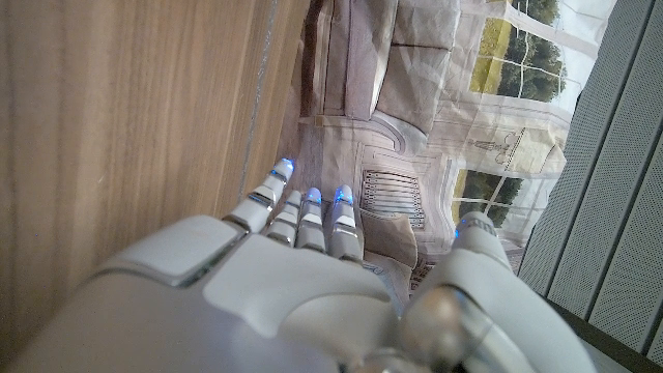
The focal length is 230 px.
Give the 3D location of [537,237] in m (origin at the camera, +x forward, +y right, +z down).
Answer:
(1.283, 1.116, 0.219)

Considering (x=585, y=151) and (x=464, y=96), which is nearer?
(x=464, y=96)

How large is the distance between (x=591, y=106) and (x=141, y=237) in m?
1.80

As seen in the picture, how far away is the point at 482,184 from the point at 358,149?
0.39 m

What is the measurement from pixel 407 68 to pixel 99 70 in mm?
610

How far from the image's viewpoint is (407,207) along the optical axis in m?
0.61

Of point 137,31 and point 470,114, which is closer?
point 137,31

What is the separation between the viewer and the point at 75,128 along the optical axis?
0.11 meters

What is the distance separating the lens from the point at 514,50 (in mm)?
558

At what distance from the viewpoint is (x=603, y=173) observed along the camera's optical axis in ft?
3.81

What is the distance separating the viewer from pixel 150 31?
139 millimetres

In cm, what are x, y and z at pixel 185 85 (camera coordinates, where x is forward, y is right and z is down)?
(18.3, -11.8, -8.0)

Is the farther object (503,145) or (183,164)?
(503,145)

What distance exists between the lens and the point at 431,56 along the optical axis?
570 millimetres

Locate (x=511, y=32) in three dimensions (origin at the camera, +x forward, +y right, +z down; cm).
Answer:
(54.9, 41.6, -35.5)

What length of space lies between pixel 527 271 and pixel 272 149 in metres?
1.57

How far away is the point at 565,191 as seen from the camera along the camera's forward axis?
1.22 m

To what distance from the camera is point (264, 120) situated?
0.43m

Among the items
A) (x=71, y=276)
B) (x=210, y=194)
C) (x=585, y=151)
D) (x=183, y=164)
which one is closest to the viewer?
(x=71, y=276)

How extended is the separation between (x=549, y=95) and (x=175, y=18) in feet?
2.58

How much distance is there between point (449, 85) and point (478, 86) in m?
0.07

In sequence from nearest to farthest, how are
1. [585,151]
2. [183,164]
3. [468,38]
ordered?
[183,164]
[468,38]
[585,151]

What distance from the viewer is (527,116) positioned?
580mm
